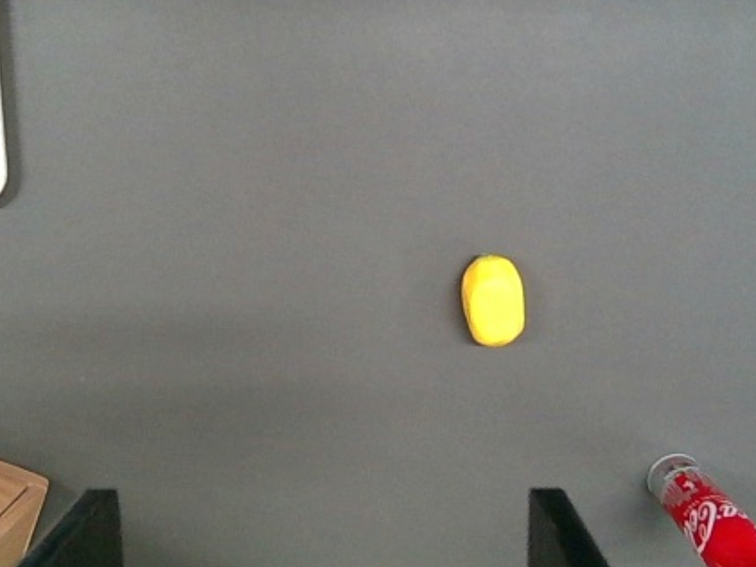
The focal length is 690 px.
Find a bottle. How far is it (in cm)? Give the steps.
Position in the image: (724, 537)
Edges: (701, 557), (749, 520)
Size in pixels = sqrt((749 - 701)^2 + (557 - 520)^2) = 61 px
True size ≈ 4.8 cm
Depth = focal length * true size / size in pixels = 690 * 4.8 / 61 = 54.3 cm
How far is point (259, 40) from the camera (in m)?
0.577
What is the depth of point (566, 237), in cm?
61.2
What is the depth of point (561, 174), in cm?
60.0
